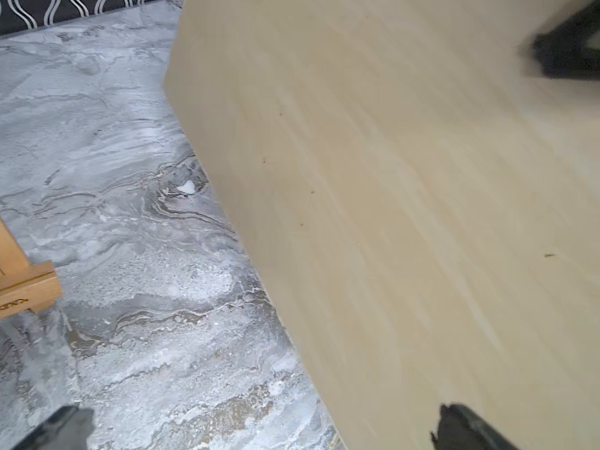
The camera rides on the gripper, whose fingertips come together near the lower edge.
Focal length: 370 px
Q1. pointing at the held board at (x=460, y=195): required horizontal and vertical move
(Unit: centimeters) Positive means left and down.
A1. -10.0, -1.3

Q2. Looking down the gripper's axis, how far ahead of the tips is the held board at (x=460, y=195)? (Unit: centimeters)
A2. 11.4

